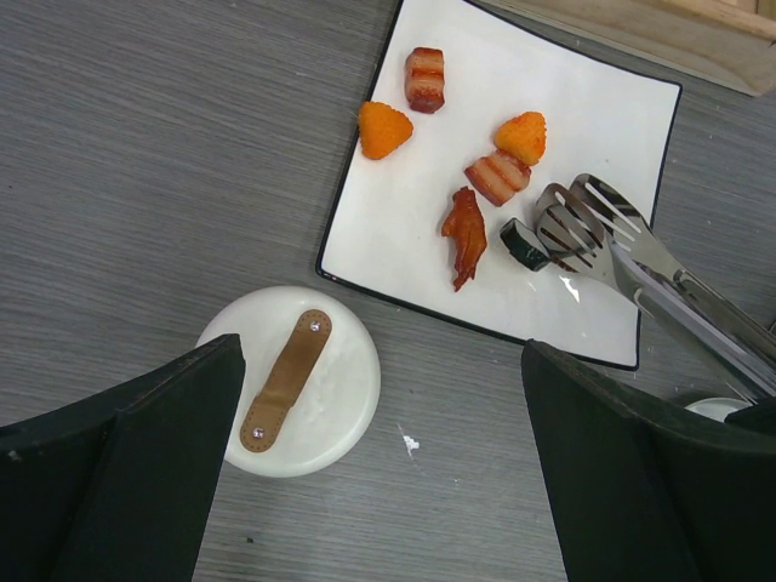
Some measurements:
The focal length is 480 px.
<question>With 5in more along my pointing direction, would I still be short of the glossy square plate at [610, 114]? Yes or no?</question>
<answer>yes</answer>
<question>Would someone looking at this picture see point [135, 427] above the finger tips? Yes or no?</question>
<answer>No.</answer>
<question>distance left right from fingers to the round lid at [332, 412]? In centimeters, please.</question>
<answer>Maybe 2.9cm to the left.</answer>
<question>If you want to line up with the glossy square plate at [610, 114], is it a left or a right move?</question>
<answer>Right, judging by the image.</answer>
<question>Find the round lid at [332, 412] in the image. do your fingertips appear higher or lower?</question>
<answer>The fingertips are higher in the image.</answer>
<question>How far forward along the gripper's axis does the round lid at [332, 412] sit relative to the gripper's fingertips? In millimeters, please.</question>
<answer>Looks like 34mm.</answer>
